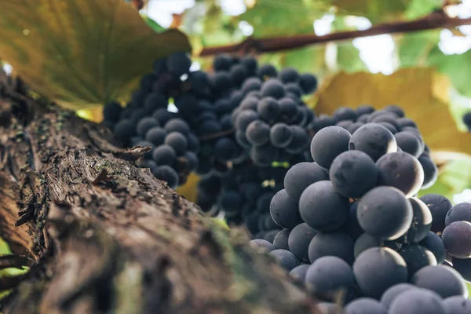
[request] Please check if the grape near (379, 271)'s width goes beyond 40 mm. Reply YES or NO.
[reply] NO
